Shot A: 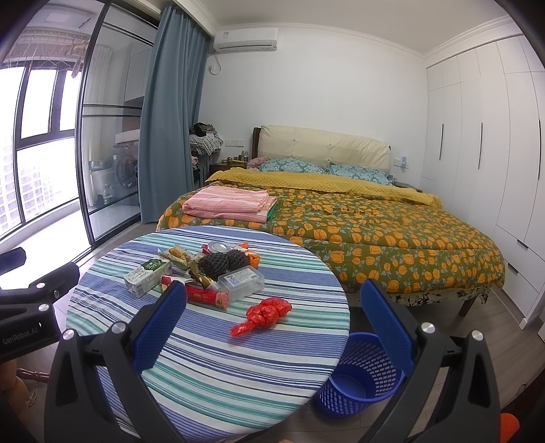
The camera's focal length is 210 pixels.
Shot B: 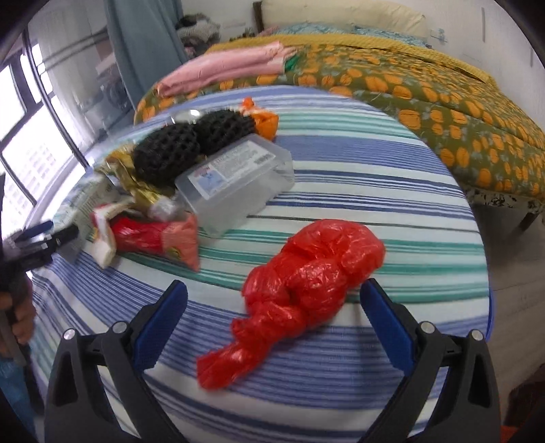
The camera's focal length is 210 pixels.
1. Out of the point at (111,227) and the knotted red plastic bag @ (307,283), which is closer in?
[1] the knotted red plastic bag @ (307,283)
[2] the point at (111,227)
1
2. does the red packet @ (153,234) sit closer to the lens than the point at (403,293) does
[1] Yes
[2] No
2
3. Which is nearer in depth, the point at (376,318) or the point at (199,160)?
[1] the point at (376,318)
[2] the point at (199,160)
1
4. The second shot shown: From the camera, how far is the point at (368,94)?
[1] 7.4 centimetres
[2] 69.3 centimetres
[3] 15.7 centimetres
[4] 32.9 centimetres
4
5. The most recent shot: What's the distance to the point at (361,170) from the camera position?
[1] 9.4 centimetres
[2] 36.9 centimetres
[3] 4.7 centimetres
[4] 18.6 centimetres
4
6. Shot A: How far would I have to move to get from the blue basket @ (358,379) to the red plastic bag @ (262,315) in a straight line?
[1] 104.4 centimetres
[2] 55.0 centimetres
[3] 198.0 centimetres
2
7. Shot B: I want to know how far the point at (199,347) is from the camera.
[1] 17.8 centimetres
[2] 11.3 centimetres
2
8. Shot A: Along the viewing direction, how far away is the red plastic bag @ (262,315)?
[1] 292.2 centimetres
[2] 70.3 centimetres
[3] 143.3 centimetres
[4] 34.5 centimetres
4
